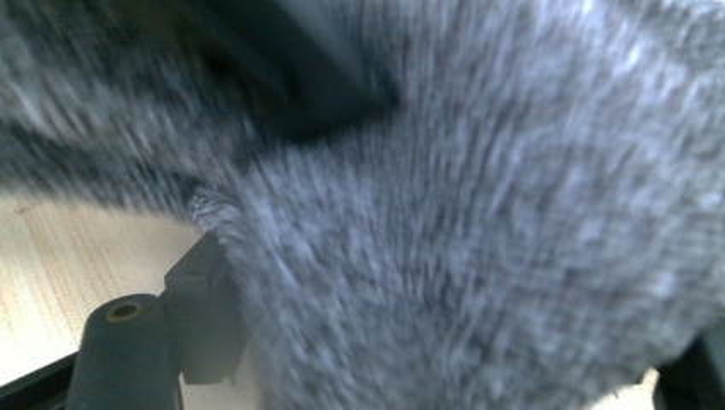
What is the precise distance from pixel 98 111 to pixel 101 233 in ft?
0.211

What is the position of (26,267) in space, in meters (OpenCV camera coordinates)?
(-0.098, 0.018, 0.108)

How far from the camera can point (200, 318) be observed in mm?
73

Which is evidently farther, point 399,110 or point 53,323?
point 53,323

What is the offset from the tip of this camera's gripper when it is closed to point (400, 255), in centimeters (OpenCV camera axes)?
(-0.3, 0.1, -5.6)

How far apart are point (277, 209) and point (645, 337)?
2.21 inches

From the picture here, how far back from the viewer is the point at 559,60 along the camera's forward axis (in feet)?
0.180

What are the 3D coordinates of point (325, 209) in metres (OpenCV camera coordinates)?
(-0.006, 0.001, 0.061)

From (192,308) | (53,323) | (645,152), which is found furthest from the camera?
(53,323)

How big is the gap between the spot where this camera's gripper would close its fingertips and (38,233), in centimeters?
10.8

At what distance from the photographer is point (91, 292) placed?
10.4cm

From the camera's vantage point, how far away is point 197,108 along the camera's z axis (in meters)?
0.064

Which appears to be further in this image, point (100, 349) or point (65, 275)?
point (65, 275)

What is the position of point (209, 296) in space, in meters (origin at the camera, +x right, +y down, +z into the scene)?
(-0.030, 0.018, 0.073)

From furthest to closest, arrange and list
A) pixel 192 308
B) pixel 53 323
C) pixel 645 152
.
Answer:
pixel 53 323
pixel 192 308
pixel 645 152

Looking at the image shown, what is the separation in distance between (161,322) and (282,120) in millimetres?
44

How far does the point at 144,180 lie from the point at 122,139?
0.013 meters

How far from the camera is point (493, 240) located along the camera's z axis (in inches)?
2.00

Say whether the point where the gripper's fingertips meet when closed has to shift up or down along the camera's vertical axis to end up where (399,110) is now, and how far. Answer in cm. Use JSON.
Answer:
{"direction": "up", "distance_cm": 2.2}

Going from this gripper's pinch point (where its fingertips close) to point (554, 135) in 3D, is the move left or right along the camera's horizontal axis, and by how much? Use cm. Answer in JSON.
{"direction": "right", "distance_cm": 1.9}

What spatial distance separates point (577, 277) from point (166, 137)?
70mm

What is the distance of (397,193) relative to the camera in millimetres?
59

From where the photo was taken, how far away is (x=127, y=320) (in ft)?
0.222

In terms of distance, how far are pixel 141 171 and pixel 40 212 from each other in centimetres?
7.0

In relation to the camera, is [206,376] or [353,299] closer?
[353,299]

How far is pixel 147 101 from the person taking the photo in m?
0.063

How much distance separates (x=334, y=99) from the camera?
5.6 cm
